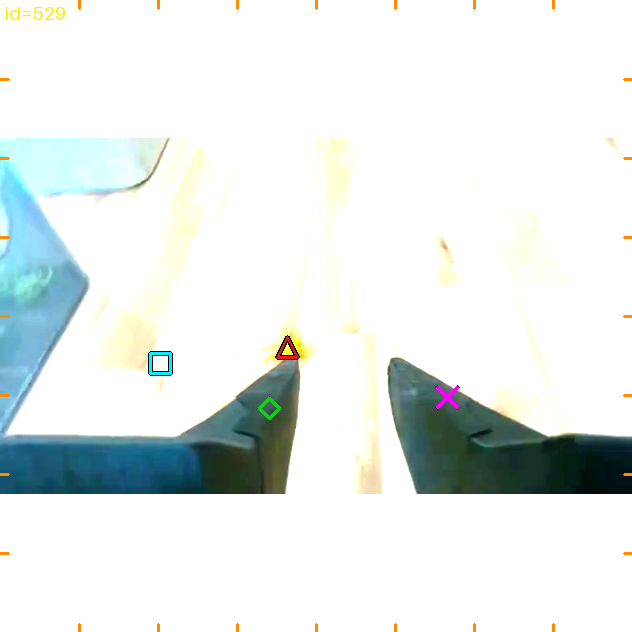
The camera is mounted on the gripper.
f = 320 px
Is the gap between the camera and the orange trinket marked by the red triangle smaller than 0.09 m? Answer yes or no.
No
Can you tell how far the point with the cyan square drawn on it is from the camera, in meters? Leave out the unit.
0.186
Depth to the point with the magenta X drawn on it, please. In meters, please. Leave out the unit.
0.076
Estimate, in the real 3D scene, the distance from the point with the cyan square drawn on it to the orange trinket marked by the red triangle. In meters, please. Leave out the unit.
0.075
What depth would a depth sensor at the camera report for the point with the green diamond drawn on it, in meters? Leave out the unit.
0.069
